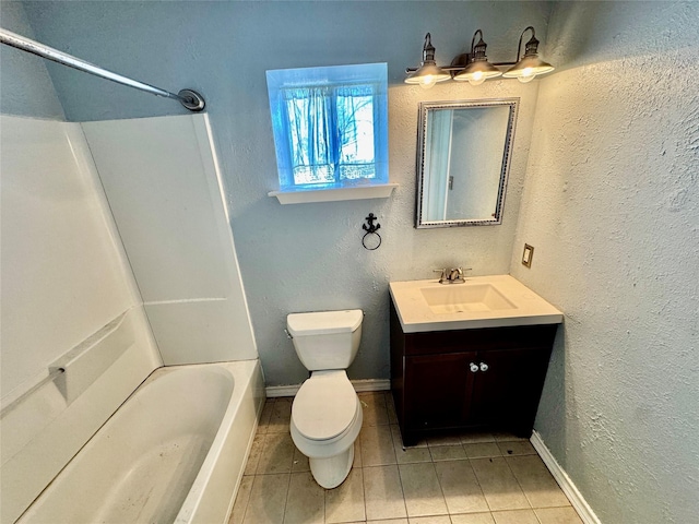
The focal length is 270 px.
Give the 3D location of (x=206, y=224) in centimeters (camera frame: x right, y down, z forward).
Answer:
(-76, -20, 146)

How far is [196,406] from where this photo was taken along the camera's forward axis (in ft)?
5.44

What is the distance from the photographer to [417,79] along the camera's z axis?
45.5 inches

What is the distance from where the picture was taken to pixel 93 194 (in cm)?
136

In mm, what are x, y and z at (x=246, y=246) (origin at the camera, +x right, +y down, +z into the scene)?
(-581, -89, 1542)

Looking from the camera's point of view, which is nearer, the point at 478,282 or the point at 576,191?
the point at 576,191

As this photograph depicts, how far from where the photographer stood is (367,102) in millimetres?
1321

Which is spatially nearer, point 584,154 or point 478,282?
point 584,154

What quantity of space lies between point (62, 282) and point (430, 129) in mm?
1839

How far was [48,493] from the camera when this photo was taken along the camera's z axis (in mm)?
1043

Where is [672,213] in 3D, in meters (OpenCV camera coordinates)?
(0.94, -0.14, 0.80)

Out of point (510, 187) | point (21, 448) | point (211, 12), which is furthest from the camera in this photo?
point (510, 187)

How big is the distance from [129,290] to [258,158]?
1039 millimetres

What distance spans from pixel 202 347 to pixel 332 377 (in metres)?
0.83

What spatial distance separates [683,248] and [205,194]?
1.83 metres

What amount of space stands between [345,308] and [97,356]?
125cm

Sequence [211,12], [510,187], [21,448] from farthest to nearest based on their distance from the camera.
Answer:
[510,187]
[211,12]
[21,448]

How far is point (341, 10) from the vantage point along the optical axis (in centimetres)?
122

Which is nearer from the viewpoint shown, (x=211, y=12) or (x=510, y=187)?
(x=211, y=12)

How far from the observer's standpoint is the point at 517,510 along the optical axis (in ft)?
4.07

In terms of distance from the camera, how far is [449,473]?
4.60 ft

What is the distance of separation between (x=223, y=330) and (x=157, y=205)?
2.57ft

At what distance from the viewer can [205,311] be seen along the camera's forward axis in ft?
5.34
